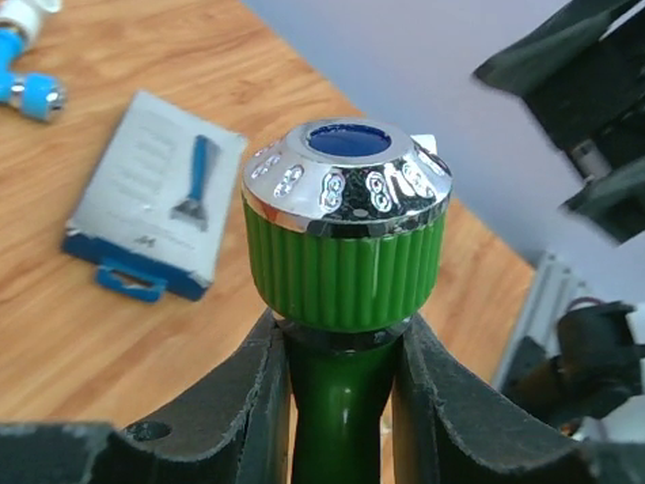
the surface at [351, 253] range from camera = 0.094 metres
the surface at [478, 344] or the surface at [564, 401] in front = the surface at [564, 401]
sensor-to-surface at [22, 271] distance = 0.433 metres
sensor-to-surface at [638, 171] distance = 0.233 metres
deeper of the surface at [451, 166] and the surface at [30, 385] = the surface at [451, 166]
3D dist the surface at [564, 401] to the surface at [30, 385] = 0.454 metres
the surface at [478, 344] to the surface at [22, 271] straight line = 0.453 metres
